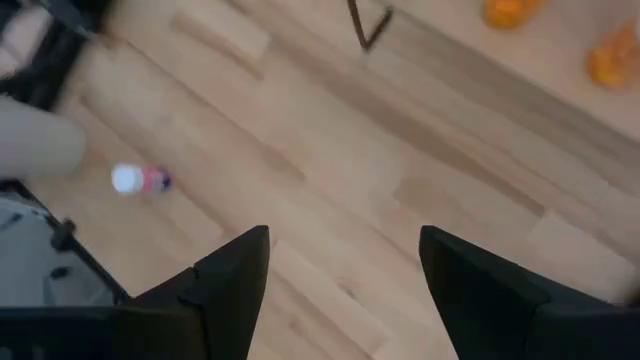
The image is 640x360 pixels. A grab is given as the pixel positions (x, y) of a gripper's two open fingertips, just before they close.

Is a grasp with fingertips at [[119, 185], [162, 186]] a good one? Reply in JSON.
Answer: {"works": true}

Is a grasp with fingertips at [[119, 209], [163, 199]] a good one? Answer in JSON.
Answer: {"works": false, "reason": "misses"}

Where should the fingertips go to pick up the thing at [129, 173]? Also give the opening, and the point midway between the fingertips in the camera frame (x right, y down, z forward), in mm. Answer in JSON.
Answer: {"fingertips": [[138, 204], [143, 155]], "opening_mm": 71, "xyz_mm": [-256, -4, 467]}

